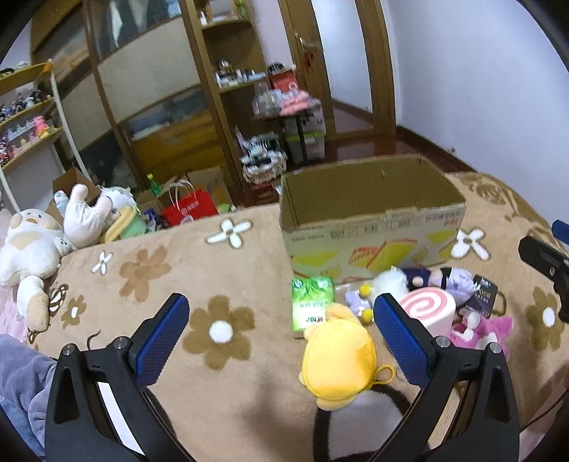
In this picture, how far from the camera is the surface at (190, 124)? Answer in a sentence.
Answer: From the lens, the surface at (190, 124) is about 117.4 cm away.
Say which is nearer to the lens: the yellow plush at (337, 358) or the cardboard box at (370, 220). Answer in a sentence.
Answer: Of the two, the yellow plush at (337, 358) and the cardboard box at (370, 220), the one nearest the camera is the yellow plush.
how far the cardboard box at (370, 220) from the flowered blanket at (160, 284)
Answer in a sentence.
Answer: The direct distance between the cardboard box at (370, 220) and the flowered blanket at (160, 284) works out to 37.1 cm.
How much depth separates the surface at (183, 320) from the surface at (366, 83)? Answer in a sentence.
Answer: Measured from the camera, the surface at (366, 83) sits behind the surface at (183, 320) by 144.7 cm.
